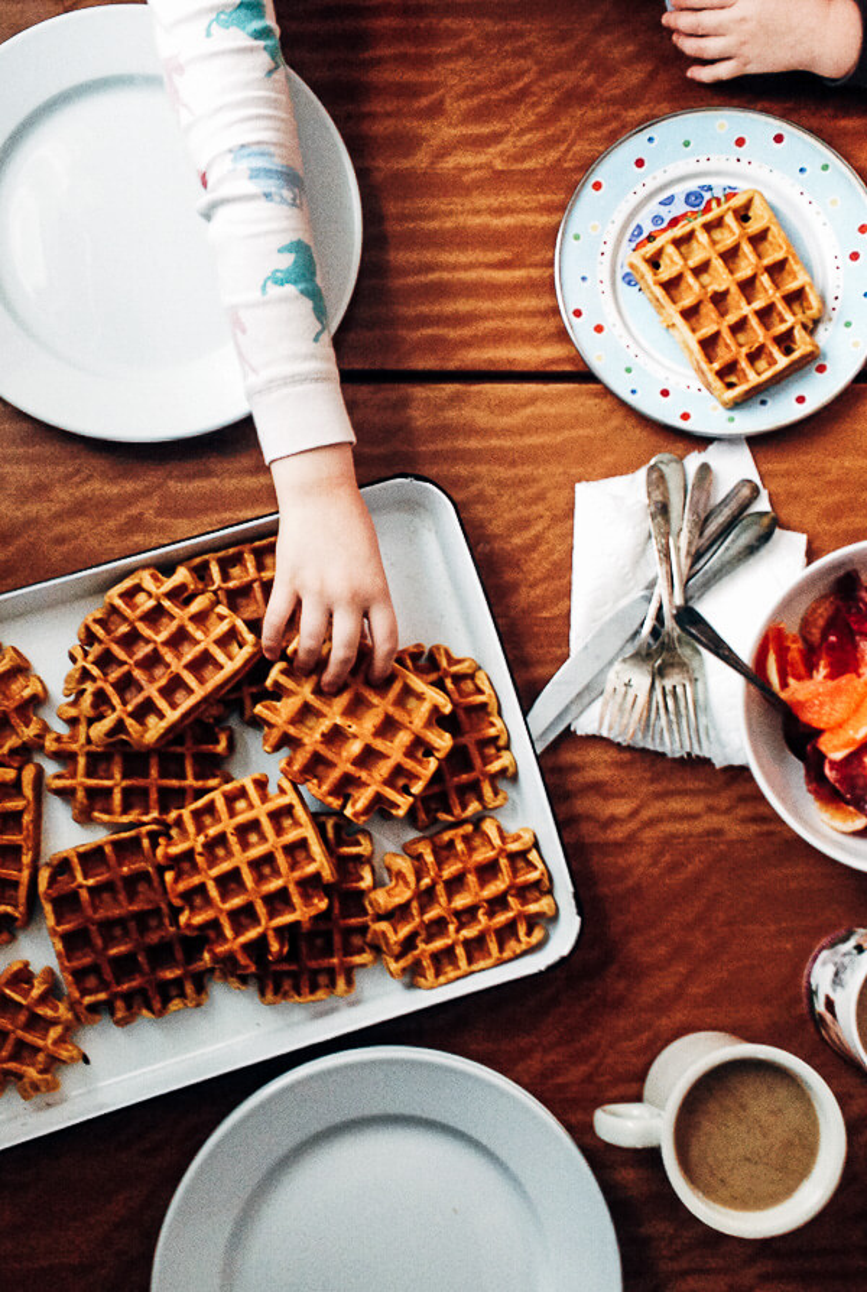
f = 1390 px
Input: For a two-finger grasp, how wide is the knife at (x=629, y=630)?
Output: 22 mm.
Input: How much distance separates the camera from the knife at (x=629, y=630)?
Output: 826 mm.
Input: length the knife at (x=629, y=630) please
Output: 192 mm.
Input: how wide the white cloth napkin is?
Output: 151 mm.
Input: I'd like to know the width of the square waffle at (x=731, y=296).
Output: 84 mm.
